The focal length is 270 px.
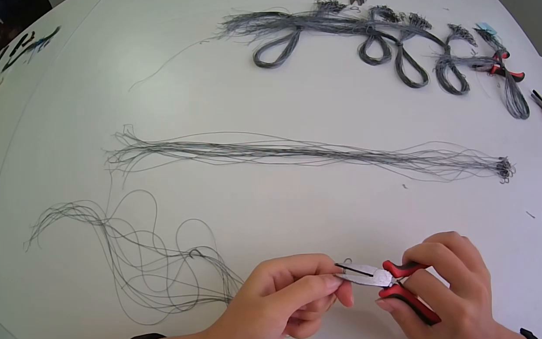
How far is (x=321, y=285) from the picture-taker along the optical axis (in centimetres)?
16.0

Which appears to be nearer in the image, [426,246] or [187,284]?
[426,246]

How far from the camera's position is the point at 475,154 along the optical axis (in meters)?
0.250

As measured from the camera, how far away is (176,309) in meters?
0.227

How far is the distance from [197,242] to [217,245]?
22 mm

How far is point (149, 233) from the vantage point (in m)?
0.263

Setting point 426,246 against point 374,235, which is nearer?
point 426,246

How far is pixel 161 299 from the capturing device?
233mm

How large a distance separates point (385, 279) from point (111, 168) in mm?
326

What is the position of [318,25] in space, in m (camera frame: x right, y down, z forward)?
(0.065, -0.213, 0.349)

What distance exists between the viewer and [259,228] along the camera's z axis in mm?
249

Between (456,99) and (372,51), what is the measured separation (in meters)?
0.130

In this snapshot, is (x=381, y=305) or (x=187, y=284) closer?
(x=381, y=305)

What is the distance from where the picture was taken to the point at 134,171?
11.67 inches

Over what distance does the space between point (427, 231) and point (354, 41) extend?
26.8 centimetres

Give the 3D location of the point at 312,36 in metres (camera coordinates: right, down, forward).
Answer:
(0.056, -0.192, 0.348)

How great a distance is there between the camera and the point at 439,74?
0.299m

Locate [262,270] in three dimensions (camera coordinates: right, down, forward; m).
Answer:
(-0.007, 0.071, 0.181)

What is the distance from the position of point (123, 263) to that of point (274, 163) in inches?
7.92

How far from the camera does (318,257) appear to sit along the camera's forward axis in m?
0.182

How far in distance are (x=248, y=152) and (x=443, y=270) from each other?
0.214 metres
